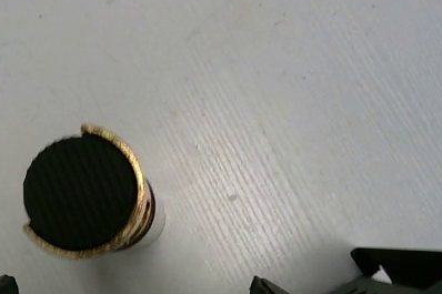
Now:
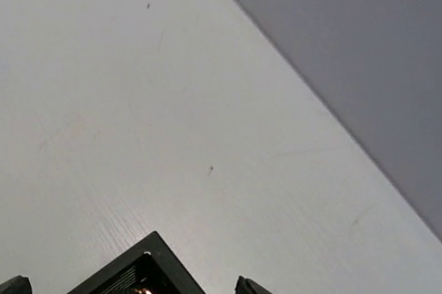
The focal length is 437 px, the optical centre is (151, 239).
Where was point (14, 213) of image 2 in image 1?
[148, 150]
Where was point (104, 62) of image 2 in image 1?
out of view
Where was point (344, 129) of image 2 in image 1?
out of view
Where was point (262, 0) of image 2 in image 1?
out of view
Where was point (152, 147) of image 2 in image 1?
[375, 45]
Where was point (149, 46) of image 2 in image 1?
out of view
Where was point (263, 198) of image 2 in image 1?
out of view
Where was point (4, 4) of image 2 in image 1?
out of view
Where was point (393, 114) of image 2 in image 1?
out of view
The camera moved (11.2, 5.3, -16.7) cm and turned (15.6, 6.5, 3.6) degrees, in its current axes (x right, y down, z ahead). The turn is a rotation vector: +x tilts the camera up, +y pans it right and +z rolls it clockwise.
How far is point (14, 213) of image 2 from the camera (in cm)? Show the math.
Same point in image 1: (148, 150)
Lens distortion: small
Corrected for the turn = (148, 150) rotated by (-15.6, -6.5, -3.6) degrees = (97, 272)
Disparity in x = 97 - 14 = 83 px
Pixels from centre = 97 - 151 = -54 px
Depth = (focal length * move right - pixels from centre * move ahead) / disparity = (437 * 11.2 - (-54) * (-16.7)) / 83 = (4894.4 - 901.8) / 83 = 3992.6 / 83 = 48.1 cm
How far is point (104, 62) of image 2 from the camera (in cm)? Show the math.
Same point in image 1: out of view, so can't triangulate
Depth by eye ≈ 54.1 cm
